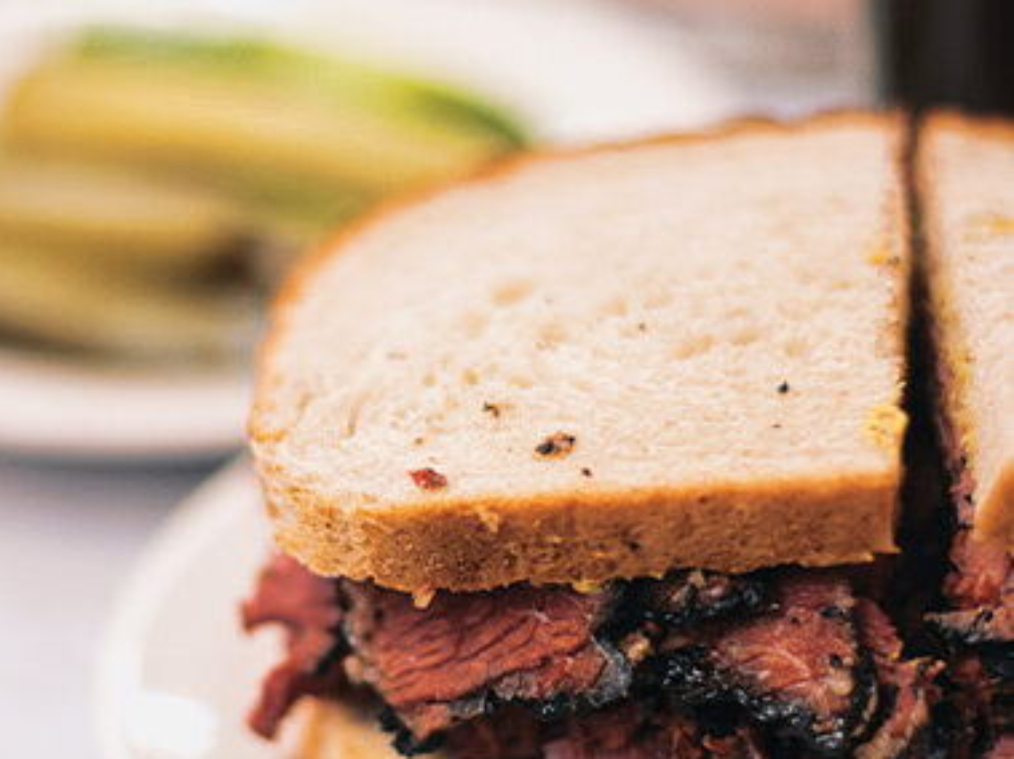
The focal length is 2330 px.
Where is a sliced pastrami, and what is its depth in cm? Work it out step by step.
Position in the image: (480, 653)
Edge pixels: (351, 653), (619, 653)
Size in the image = 619 − 351 = 268 px
True size ≈ 2.9 cm
Depth = focal length × true size / size in the image = 2330 × 2.9 / 268 = 25.2 cm
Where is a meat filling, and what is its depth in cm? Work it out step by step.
Position in the image: (635, 685)
Edge pixels: (244, 621), (956, 728)
Size in the image = √((956 − 244)² + (728 − 621)²) = 720 px
True size ≈ 7.7 cm
Depth = focal length × true size / size in the image = 2330 × 7.7 / 720 = 24.9 cm
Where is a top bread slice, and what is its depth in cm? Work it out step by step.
Position in the image: (603, 364)
Edge pixels: (255, 455), (902, 289)
Size in the image = √((902 − 255)² + (455 − 289)²) = 668 px
True size ≈ 7.7 cm
Depth = focal length × true size / size in the image = 2330 × 7.7 / 668 = 26.9 cm
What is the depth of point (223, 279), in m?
0.41
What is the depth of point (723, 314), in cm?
27.2
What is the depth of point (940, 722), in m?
0.24
